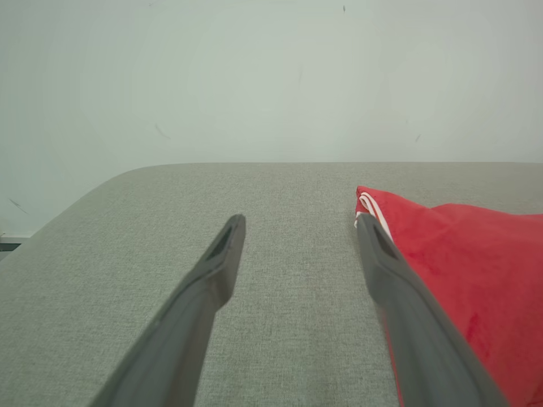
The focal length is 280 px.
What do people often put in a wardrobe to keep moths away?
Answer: Cedar blocks or lavender sachets
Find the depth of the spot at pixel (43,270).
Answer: 28.6 cm.
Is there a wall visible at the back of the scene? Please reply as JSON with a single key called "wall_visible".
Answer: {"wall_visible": true}
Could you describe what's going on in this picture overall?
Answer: Two dark gripper fingers reach in from the bottom of the view over a flat grey-green surface with a woven look. A piece of bright fabric, red with a white strip along one edge, lies on the right side. Behind it all is a plain, pale wall with a few small marks.
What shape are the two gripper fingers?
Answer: They are long and narrow, with rounded tips.
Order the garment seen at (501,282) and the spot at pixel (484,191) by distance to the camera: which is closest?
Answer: The garment seen at (501,282).
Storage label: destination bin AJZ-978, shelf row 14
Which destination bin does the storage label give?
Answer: The label gives destination bin AJZ-978.
